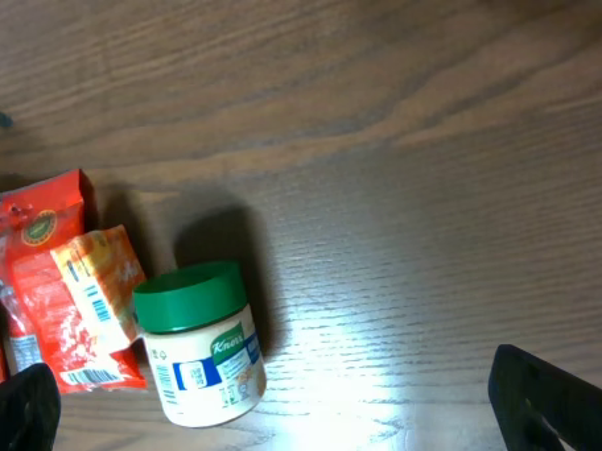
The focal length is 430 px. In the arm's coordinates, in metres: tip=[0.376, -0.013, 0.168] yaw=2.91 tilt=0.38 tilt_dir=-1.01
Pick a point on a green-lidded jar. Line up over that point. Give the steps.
Green-lidded jar: pixel (192, 303)
Where the gripper would land: (343, 246)
Gap right in the picture: about -0.074 m
Gap up in the picture: about -0.026 m
Picture right, in the arm's axes = (cos(yaw), sin(yaw)) = (cos(2.91), sin(2.91)) = (-0.973, 0.230)
Picture up, in the arm's axes = (-sin(yaw), cos(yaw)) = (-0.230, -0.973)
Move = gap right * picture right + gap up * picture up = -0.074 * (-0.973, 0.230) + (-0.026) * (-0.230, -0.973) = (0.078, 0.008) m
Goal = tip + move = (0.376, -0.013) + (0.078, 0.008) = (0.454, -0.005) m
Distance to move = sqrt(0.078^2 + 0.008^2) = 0.078 m
Already lined up (within 0.02 m)? 0.078 >= 0.02, so no
